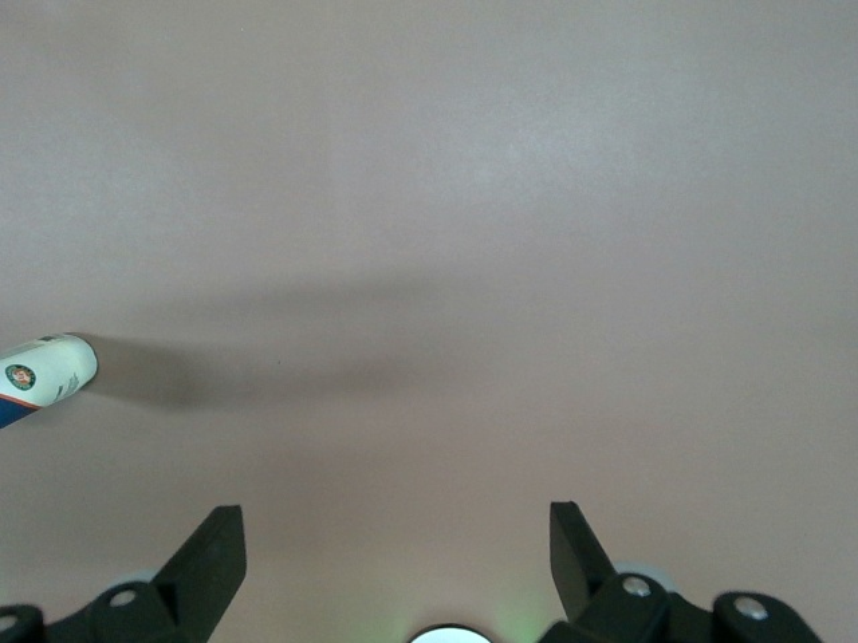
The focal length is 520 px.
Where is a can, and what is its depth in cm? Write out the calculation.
Position in the image: (40, 377)
Edges: (26, 344), (54, 402)
Span in pixels = √((54 − 26)² + (402 − 344)²) = 64 px
Real span ≈ 6.8 cm
Distance = focal length × real span ÷ span in pixels = 520 × 6.8 ÷ 64 = 55.2 cm
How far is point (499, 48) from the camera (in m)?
0.540
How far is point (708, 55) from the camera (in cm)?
53.4
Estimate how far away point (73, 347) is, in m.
0.597
